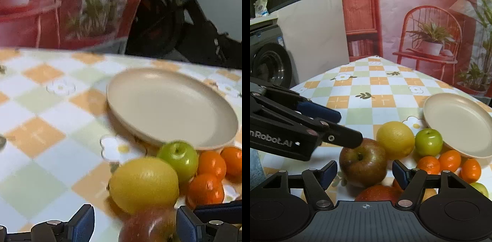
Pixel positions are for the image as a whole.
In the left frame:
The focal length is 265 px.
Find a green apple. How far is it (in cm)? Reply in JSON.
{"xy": [178, 157], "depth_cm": 26.2}
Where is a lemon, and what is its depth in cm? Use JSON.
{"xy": [145, 183], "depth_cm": 21.9}
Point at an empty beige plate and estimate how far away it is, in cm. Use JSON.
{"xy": [170, 106], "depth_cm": 39.7}
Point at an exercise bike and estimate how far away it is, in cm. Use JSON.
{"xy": [195, 11], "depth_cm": 118.7}
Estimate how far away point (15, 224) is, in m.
0.214
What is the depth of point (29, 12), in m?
0.789
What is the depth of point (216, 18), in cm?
138.1
